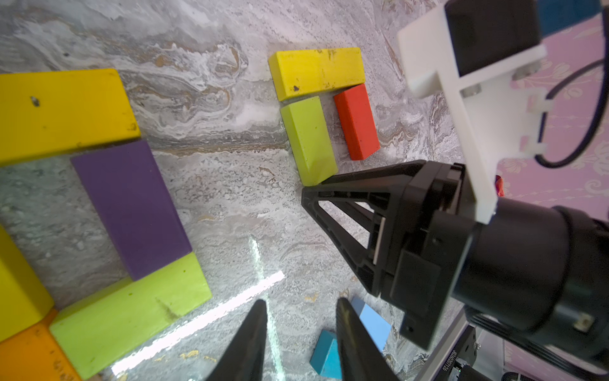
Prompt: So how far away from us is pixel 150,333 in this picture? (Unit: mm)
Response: Approximately 110 millimetres.

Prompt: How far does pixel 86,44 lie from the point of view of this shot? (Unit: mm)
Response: Around 103 millimetres.

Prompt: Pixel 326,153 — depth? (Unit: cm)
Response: I'd say 17.3 centimetres.

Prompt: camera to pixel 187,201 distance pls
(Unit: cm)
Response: About 13.1 centimetres.

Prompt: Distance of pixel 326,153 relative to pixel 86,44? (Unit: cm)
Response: That's roughly 14.8 centimetres.

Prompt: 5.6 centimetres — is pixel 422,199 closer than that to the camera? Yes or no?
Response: No.

